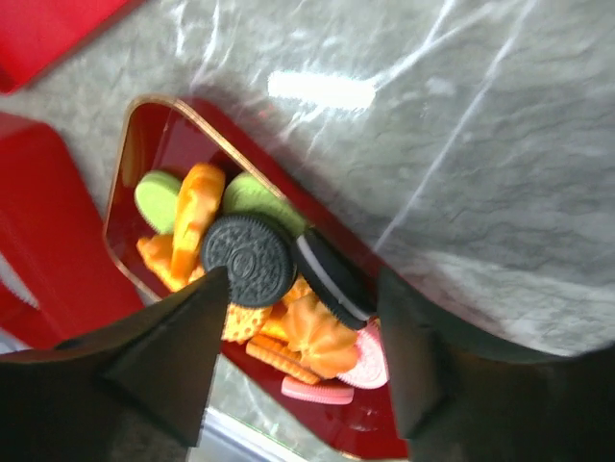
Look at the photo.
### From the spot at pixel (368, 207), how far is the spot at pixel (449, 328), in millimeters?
82

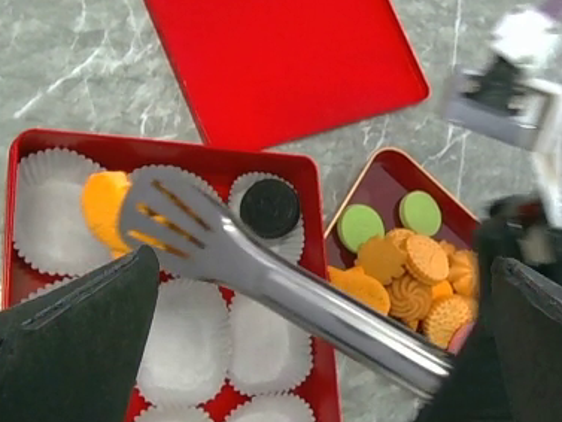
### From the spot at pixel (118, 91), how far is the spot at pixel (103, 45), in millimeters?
38

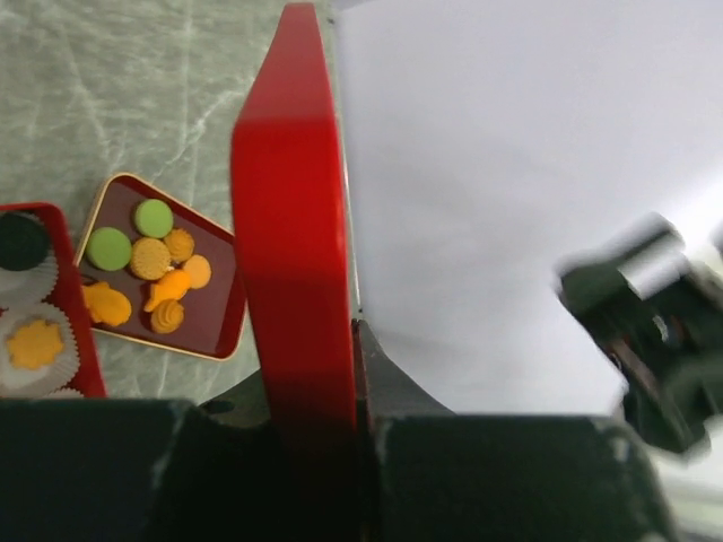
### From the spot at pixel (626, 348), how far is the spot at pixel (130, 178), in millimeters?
495

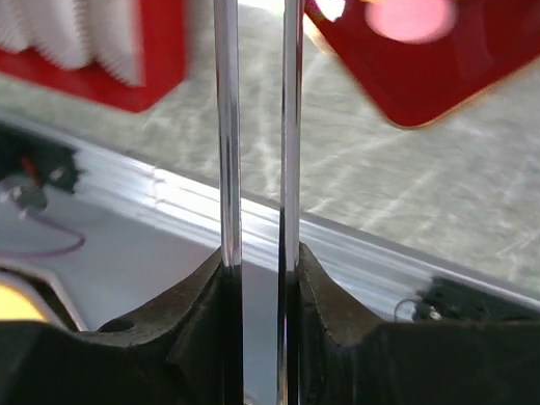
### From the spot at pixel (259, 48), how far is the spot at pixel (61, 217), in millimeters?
386

